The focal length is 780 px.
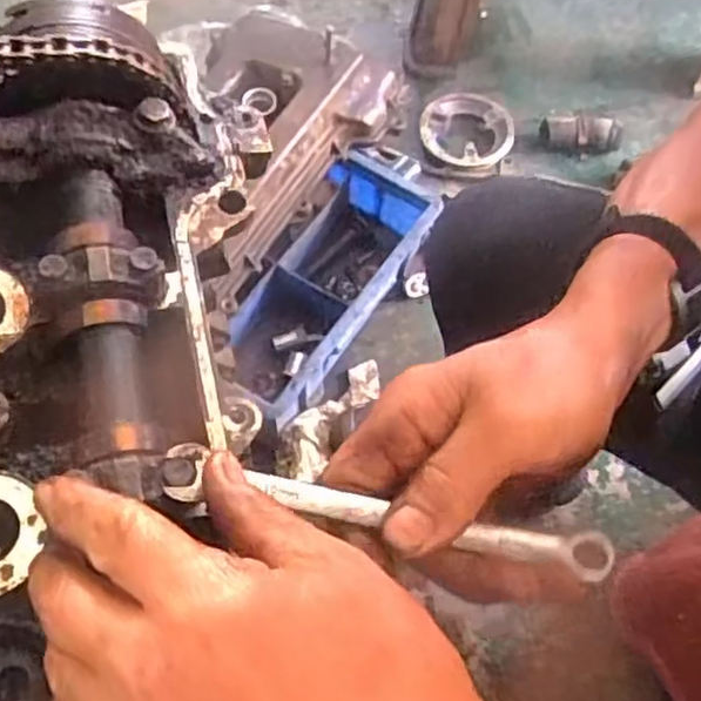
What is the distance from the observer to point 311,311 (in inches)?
34.15

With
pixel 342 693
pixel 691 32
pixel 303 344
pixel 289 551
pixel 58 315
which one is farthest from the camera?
pixel 691 32

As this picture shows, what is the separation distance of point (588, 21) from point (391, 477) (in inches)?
43.32

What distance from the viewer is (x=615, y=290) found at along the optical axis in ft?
1.003

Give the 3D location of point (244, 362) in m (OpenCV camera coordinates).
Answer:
(-0.117, 0.013, 0.856)

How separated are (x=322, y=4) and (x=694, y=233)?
90.6 centimetres

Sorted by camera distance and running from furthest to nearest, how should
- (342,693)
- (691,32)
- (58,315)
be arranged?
(691,32) → (58,315) → (342,693)

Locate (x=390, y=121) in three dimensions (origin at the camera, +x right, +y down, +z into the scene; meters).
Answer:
(0.045, -0.258, 0.876)

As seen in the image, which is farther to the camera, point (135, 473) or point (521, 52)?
point (521, 52)

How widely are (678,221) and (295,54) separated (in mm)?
584

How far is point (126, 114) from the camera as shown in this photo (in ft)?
1.068

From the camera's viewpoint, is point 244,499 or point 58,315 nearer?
point 244,499

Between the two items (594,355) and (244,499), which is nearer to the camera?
(244,499)

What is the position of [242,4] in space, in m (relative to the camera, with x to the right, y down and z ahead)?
(-0.155, -0.497, 1.110)

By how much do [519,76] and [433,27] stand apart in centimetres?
15.2

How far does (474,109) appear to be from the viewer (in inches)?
40.48

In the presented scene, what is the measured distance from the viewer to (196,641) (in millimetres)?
190

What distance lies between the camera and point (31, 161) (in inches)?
12.41

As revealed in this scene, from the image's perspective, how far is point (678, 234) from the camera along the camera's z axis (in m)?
0.352

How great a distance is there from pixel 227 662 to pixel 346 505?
8.6cm

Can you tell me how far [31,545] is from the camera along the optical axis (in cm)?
26.1

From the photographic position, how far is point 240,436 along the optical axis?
29.7 cm

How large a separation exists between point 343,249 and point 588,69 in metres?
0.467
